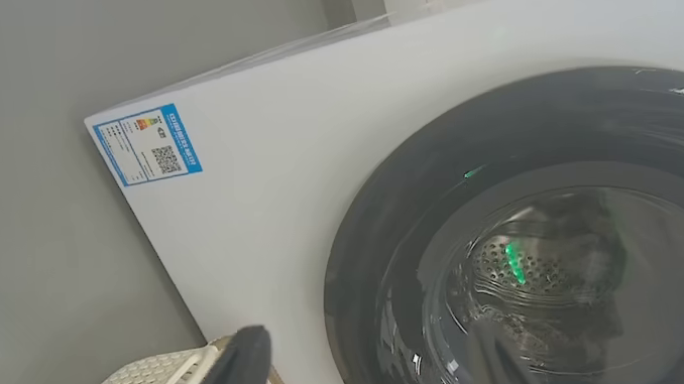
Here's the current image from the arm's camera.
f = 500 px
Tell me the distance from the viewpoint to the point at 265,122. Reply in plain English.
That's 44.4 cm.
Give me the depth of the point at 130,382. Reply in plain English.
About 45.2 cm.
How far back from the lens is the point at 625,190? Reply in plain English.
Depth: 39.4 cm.
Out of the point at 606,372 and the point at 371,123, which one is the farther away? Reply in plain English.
Probably the point at 606,372.
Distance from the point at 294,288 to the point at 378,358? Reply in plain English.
Estimated: 11.3 cm.
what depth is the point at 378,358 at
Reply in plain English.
Its depth is about 48.3 cm.
